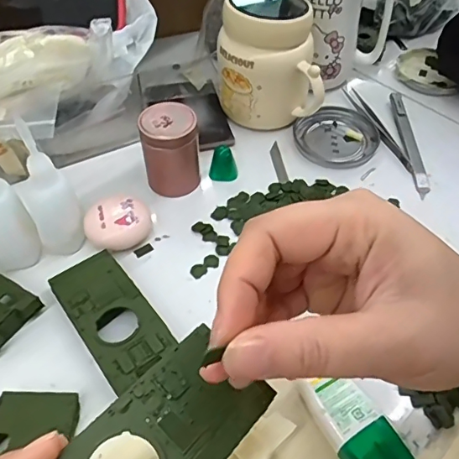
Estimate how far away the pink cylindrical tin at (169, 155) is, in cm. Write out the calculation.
Edge pixels: (165, 101), (174, 197)
Real size ≈ 7.8 cm
Size in the image = √((174 - 165)² + (197 - 101)²) = 96 px
Focal length ≈ 490 px
Depth = focal length · real size / size in the image = 490 · 7.8 / 96 = 39.8 cm
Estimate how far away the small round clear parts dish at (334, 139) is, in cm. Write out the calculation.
Edge pixels: (293, 137), (380, 137)
Real size ≈ 8.2 cm
Size in the image = 380 - 293 = 87 px
Depth = focal length · real size / size in the image = 490 · 8.2 / 87 = 46.2 cm
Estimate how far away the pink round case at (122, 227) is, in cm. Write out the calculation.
Edge pixels: (83, 223), (152, 223)
Real size ≈ 5.3 cm
Size in the image = 152 - 83 = 69 px
Depth = focal length · real size / size in the image = 490 · 5.3 / 69 = 37.6 cm
